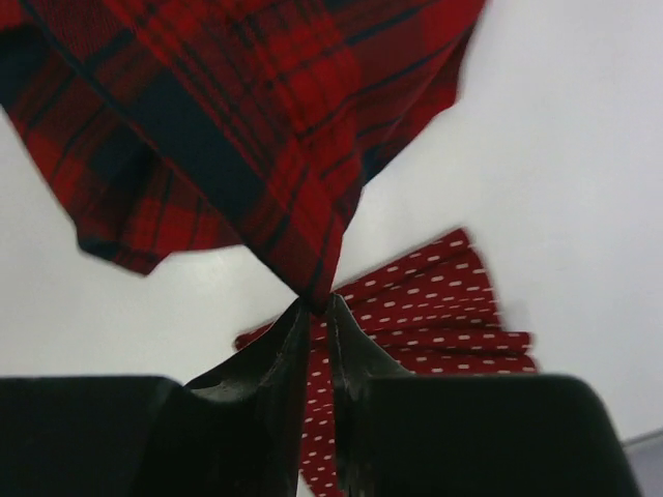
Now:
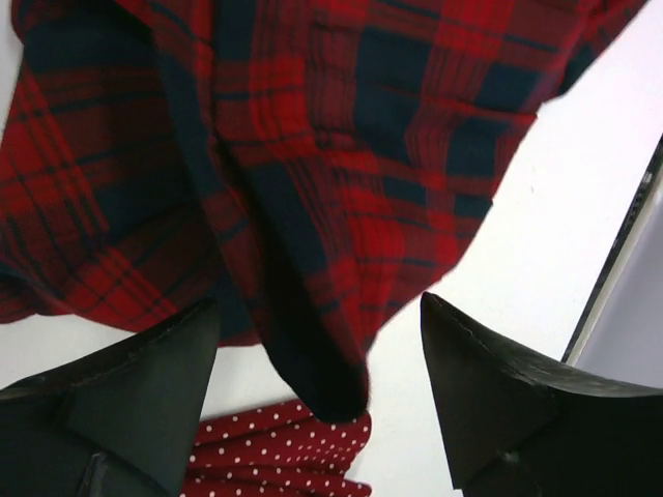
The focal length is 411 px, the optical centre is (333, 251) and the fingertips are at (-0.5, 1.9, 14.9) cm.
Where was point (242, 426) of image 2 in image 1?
[371, 287]
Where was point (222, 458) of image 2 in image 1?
[365, 323]
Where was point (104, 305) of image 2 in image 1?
[162, 240]
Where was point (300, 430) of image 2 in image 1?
[422, 278]
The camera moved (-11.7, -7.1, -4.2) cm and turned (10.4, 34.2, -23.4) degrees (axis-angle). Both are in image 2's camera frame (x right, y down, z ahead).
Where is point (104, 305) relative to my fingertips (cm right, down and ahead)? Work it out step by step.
Same point in image 1: (162, 240)
Lens distortion: small
Without the rotation = (162, 240) rotated by (-10.4, -34.2, 23.4) degrees = (-261, 149)
Parallax in x = -261 - 104 = -365 px
Pixels from centre = -261 - 333 = -594 px
Depth = (focal length * move right - pixels from centre * move ahead) / parallax = (411 * (-11.7) - (-594) * (-4.2)) / (-365) = (-4808.7 - 2494.8) / (-365) = -7303.5 / (-365) = 20.0 cm
Right of the camera: about -11.3 cm
Down from the camera: about 2.7 cm
From the fingertips = (right, down, depth) - fingertips = (-11.3, 2.7, 20.0) - (-0.5, 1.9, 14.9) = (-10.8, 0.8, 5.1) cm
If I closed now, would that point be between the fingertips? no
